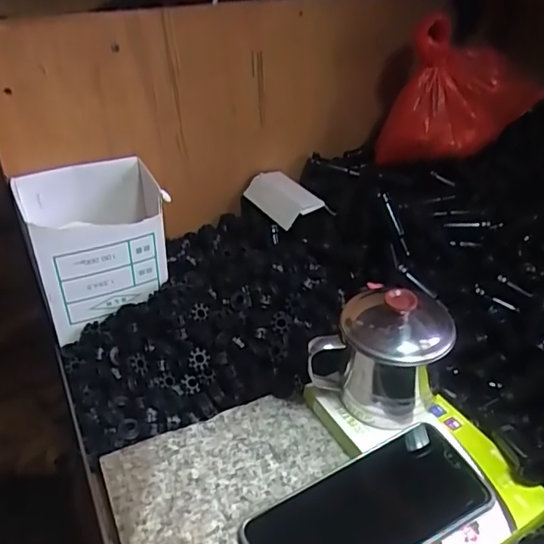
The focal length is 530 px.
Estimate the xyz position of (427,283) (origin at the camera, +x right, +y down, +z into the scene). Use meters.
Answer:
(0.146, 0.011, 0.502)

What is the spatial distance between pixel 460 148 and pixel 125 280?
14.67 inches

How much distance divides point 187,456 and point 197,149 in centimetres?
32.0

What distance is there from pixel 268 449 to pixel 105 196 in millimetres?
289

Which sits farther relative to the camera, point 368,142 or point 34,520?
point 34,520

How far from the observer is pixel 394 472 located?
37.2cm

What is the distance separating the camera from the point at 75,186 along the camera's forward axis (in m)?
0.505

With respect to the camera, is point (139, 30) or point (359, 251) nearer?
point (139, 30)

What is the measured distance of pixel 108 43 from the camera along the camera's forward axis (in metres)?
0.438

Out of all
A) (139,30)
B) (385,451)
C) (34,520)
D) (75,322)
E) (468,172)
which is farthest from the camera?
(34,520)

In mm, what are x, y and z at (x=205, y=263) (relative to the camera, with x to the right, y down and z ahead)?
(-71, -9, 567)

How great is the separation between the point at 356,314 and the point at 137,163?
0.258 meters

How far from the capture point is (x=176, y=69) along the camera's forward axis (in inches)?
19.07

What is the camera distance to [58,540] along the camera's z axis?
1097 mm

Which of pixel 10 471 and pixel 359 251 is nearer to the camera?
pixel 359 251

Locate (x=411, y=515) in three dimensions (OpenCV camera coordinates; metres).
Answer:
(0.090, 0.157, 0.343)

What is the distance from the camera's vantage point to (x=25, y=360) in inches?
40.26

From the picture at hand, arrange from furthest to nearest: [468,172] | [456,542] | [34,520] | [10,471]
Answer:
[10,471] > [34,520] > [468,172] > [456,542]

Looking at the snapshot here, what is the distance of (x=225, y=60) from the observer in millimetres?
503

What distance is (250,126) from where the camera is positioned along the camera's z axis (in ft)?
1.885

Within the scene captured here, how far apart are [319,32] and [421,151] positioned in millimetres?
163

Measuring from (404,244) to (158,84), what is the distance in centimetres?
27.9

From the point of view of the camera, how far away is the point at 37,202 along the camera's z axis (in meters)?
0.503
